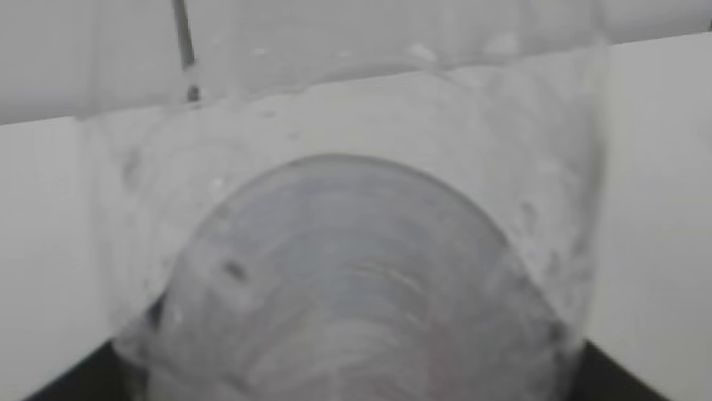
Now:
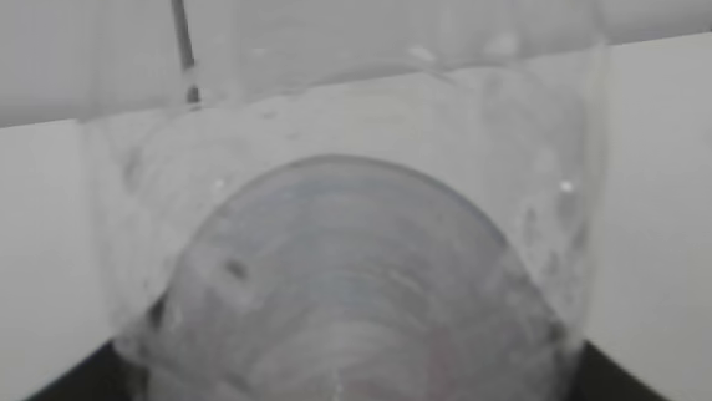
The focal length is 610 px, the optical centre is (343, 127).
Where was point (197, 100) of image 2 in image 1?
[197, 98]
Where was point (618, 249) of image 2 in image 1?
[617, 249]
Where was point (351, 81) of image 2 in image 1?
[350, 80]
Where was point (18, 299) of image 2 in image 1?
[16, 298]
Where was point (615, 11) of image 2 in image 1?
[614, 11]
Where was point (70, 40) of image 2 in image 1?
[68, 38]
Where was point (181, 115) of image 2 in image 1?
[180, 113]
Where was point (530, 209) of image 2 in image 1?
[530, 209]
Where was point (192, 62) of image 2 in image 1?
[192, 61]
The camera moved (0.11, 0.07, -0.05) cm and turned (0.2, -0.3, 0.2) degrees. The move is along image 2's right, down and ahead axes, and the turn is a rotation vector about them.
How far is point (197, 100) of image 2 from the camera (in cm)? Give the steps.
Match in image 1: (197, 98)
Lens distortion: small
Corrected for the turn = (197, 98) rotated by (-0.2, 0.3, -0.2) degrees = (200, 101)
Shift in x = 200 - 197 = 3 px, too small to triangulate
Depth by eye ≈ 37.6 cm
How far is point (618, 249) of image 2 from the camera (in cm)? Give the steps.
Match in image 1: (617, 249)
Lens distortion: small
Corrected for the turn = (617, 249) rotated by (-0.2, 0.3, -0.2) degrees = (621, 251)
Shift in x = 621 - 618 = 3 px, too small to triangulate
Depth by eye ≈ 26.9 cm
